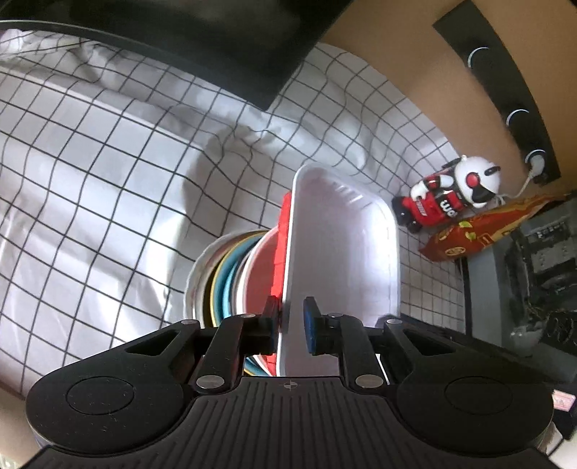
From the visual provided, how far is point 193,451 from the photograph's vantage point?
3.6 centimetres

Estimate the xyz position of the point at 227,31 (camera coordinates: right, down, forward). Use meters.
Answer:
(-0.065, -0.213, 0.209)

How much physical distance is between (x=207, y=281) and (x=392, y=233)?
0.168m

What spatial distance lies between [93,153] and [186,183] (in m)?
0.111

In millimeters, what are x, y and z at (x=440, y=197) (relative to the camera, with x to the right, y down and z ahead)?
(280, -75, 438)

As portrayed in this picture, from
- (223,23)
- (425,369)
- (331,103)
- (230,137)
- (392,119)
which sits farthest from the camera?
(392,119)

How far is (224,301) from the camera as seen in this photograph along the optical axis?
8.60 inches

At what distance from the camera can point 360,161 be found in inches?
17.61

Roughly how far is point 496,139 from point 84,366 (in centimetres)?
64.5

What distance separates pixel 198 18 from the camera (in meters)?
0.194

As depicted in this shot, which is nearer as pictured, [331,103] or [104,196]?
[104,196]

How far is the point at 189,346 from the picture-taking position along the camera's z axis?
0.076 meters

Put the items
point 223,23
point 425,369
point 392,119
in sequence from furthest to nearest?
point 392,119
point 223,23
point 425,369

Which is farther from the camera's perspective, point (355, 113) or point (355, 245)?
point (355, 113)

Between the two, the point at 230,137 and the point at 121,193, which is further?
the point at 230,137

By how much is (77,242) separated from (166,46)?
23.1 centimetres

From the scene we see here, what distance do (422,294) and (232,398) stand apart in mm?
542

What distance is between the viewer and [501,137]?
394 millimetres

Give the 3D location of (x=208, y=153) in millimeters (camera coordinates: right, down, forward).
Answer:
(-95, -98, 290)

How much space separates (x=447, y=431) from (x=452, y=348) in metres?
0.037

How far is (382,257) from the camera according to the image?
0.210 meters

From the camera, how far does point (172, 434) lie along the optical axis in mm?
40

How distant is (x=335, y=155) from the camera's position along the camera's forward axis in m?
0.429
